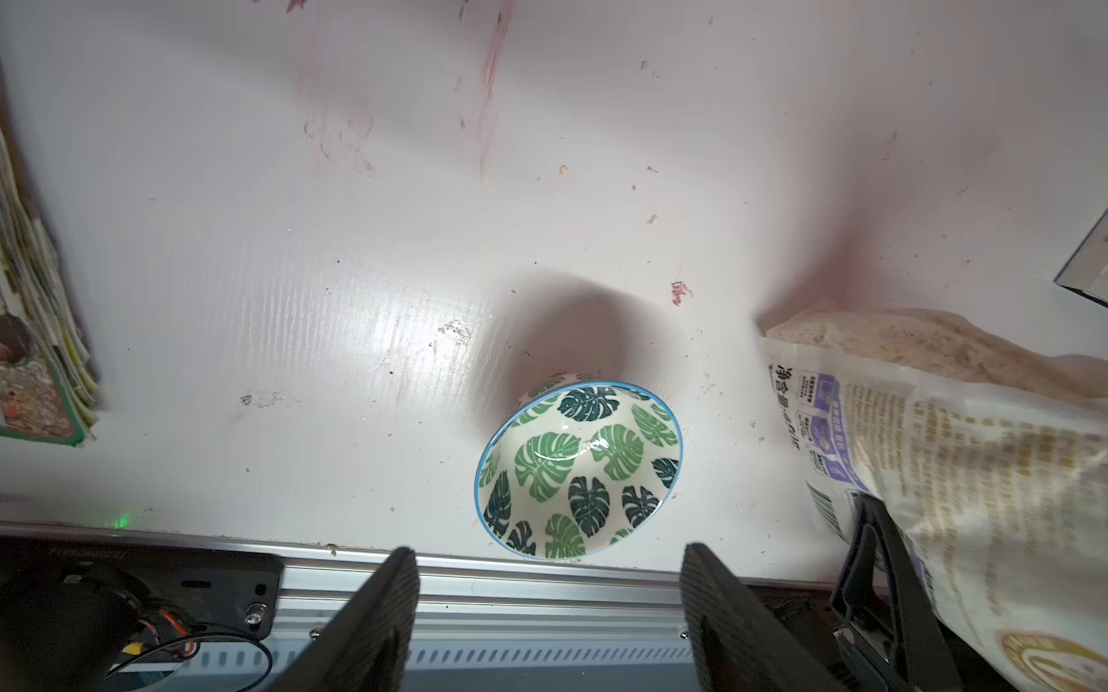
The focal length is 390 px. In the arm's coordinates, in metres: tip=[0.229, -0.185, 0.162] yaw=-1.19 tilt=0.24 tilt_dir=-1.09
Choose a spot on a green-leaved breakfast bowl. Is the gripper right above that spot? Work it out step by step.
Green-leaved breakfast bowl: at (579, 467)
Where the gripper would land: (487, 322)
Gap right in the picture: about 0.055 m
Gap up in the picture: about -0.102 m
Picture right, in the arm's axes = (cos(yaw), sin(yaw)) = (cos(-1.19), sin(-1.19)) = (0.372, -0.928)
Picture up, in the arm's axes = (-sin(yaw), cos(yaw)) = (0.928, 0.372)
Move = gap right * picture right + gap up * picture up = 0.055 * (0.372, -0.928) + (-0.102) * (0.928, 0.372) = (-0.074, -0.089) m
New position = tip + move = (0.229, -0.185) + (-0.074, -0.089) = (0.155, -0.274) m
Length of the move = sqrt((-0.074)^2 + (-0.089)^2) = 0.116 m
Lined up (within 0.02 m)? 0.116 >= 0.02, so no
